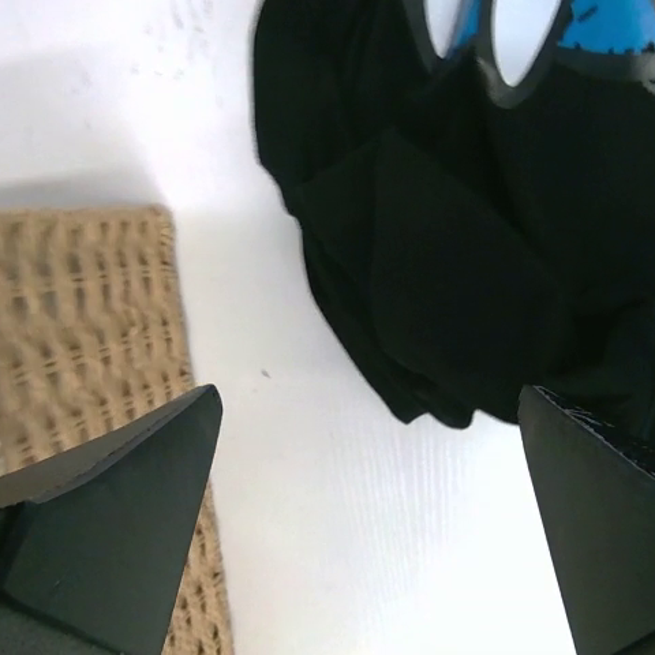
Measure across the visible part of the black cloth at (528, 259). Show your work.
Actual size ~ 12.6 cm
Edge pixels: (502, 419), (560, 65)
Size in pixels = sqrt((560 - 502)**2 + (419 - 65)**2) = 359 px
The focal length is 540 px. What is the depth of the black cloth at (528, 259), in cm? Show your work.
Distance from the camera = focal length * actual size / size in pixels = 540 * 12.6 / 359 = 19.0 cm
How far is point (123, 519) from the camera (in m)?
0.092
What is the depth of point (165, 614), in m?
0.111
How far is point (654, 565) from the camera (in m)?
0.077
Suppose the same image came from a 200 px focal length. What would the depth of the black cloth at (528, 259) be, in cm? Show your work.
Distance from the camera = focal length * actual size / size in pixels = 200 * 12.6 / 359 = 7.0 cm
